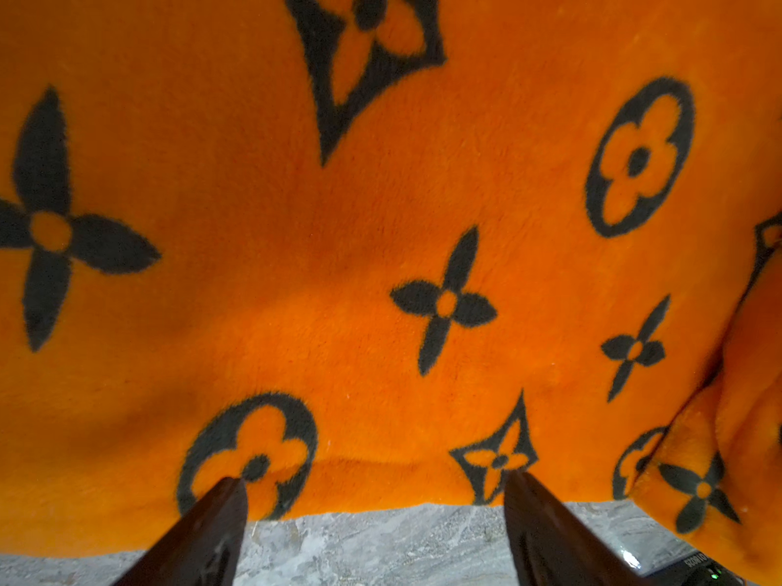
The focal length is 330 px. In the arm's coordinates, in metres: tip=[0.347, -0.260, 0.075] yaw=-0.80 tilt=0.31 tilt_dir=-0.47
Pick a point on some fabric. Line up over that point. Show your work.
Fabric: pixel (365, 255)
Going straight down, the gripper lands at: (347, 382)
Gap right in the image ≈ 0.008 m
Gap up in the image ≈ 0.050 m
Image right, in the arm's axes = (cos(yaw), sin(yaw)) = (cos(-0.80), sin(-0.80)) = (0.697, -0.717)
Image up, in the arm's axes = (-sin(yaw), cos(yaw)) = (0.717, 0.697)
Move = gap right × image right + gap up × image up = 0.008 × (0.697, -0.717) + 0.050 × (0.717, 0.697) = (0.041, 0.029) m
Target = tip + move = (0.347, -0.260) + (0.041, 0.029) = (0.388, -0.231) m
Distance to move = √(0.041² + 0.029²) = 0.050 m
Lined up before moving (within 0.02 m)? 0.050 ≥ 0.02, so no
